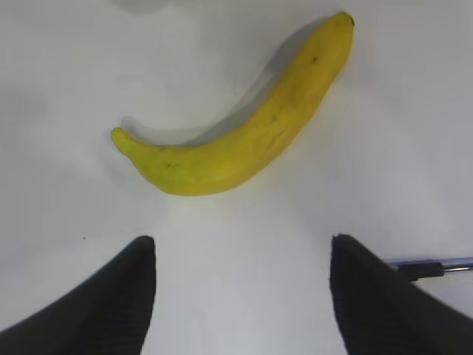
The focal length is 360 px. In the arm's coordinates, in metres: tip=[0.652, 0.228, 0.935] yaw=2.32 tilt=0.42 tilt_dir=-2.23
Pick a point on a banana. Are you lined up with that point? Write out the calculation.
Banana: pixel (214, 166)
Where the gripper would land: (255, 216)
Gap right in the image ≈ -0.026 m
Gap up in the image ≈ 0.037 m
Image right, in the arm's axes = (cos(yaw), sin(yaw)) = (cos(2.32), sin(2.32)) = (-0.681, 0.732)
Image up, in the arm's axes = (-sin(yaw), cos(yaw)) = (-0.732, -0.681)
Move = gap right * image right + gap up * image up = -0.026 * (-0.681, 0.732) + 0.037 * (-0.732, -0.681) = (-0.009, -0.044) m
New position = tip + move = (0.652, 0.228) + (-0.009, -0.044) = (0.643, 0.184) m
Length of the move = sqrt((-0.009)^2 + (-0.044)^2) = 0.045 m
Lined up (within 0.02 m)? 0.045 >= 0.02, so no
